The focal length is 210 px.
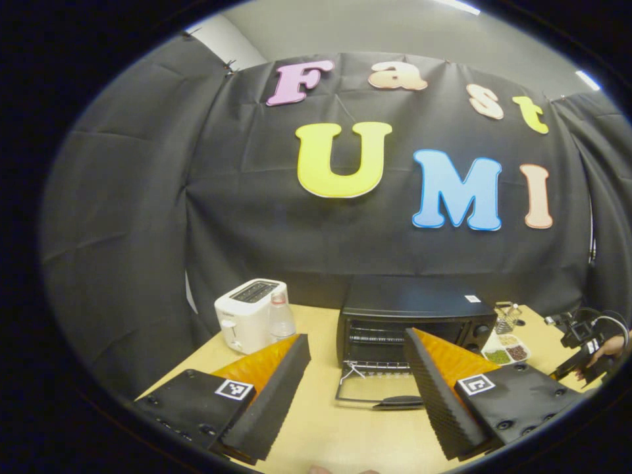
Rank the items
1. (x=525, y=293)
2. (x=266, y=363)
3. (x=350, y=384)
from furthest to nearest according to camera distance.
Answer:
(x=525, y=293)
(x=350, y=384)
(x=266, y=363)

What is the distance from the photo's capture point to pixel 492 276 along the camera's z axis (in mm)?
585

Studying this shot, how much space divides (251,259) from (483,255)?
890 mm

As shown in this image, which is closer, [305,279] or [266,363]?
[266,363]

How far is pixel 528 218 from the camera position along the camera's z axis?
50.7cm

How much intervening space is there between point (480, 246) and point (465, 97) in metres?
0.754

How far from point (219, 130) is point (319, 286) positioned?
0.877 m

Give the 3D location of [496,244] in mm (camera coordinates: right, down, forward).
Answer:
(662, 29, 571)

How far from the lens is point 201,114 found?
0.731 metres

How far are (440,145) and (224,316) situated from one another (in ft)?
3.010

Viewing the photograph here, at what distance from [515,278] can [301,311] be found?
88.6cm

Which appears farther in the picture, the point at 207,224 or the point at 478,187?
the point at 207,224

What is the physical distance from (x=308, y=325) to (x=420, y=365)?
594 millimetres

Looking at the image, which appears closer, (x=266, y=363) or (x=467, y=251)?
(x=266, y=363)

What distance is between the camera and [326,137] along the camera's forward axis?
2.280 feet

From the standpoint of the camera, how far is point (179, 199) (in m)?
0.716

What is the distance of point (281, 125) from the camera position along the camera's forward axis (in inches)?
28.92

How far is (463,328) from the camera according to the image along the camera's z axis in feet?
1.068

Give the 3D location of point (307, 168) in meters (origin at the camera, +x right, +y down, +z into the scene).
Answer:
(-0.035, -0.275, 0.710)

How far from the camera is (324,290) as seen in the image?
759 millimetres

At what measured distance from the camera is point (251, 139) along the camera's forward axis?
754 millimetres

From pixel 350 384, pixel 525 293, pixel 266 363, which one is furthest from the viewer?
pixel 525 293

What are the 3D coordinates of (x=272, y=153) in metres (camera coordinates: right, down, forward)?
(-0.175, -0.358, 0.739)
